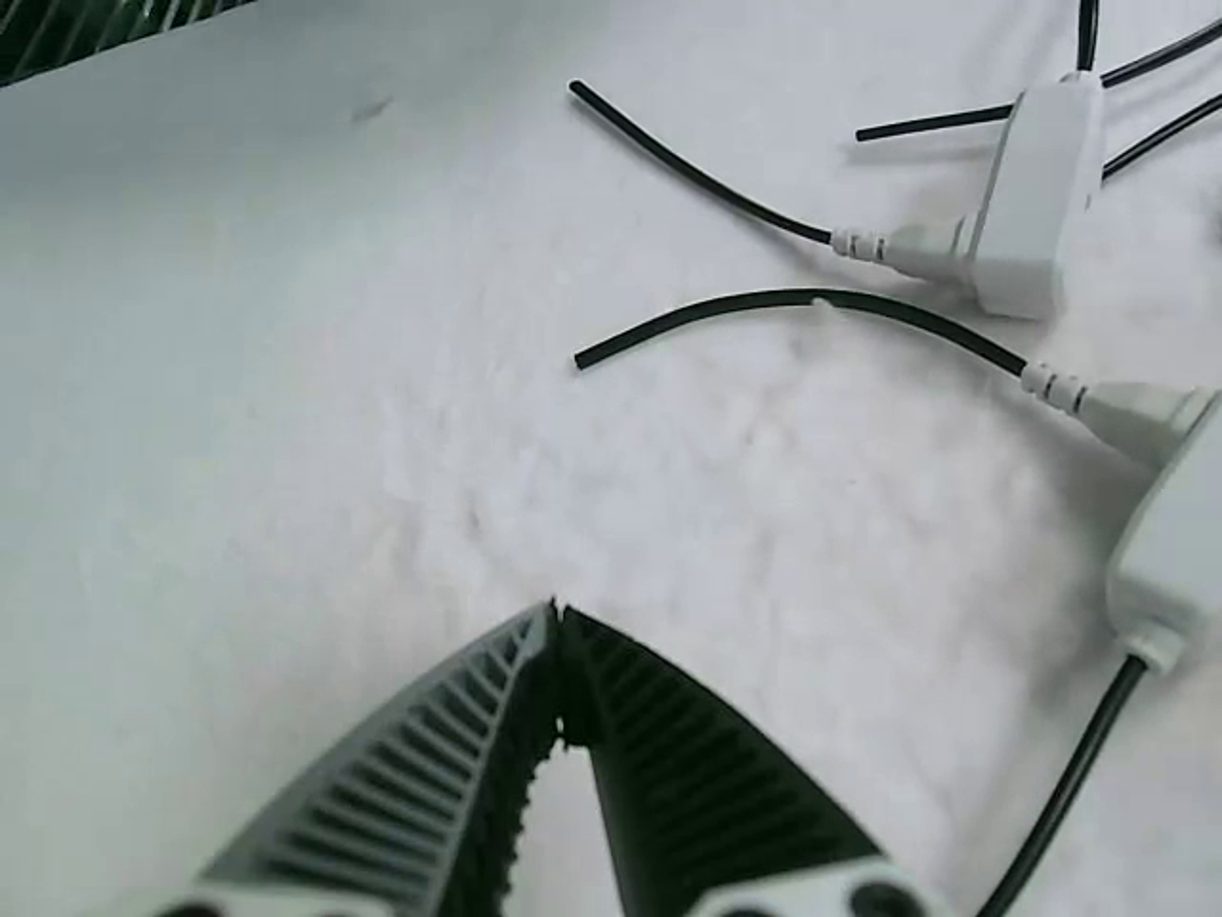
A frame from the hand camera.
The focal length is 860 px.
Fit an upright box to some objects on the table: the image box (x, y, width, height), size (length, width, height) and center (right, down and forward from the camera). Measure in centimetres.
1. white plastic connector box: [831, 73, 273, 246], [6.1, 4.2, 3.7], [8.9, -5.5, 21.0] cm

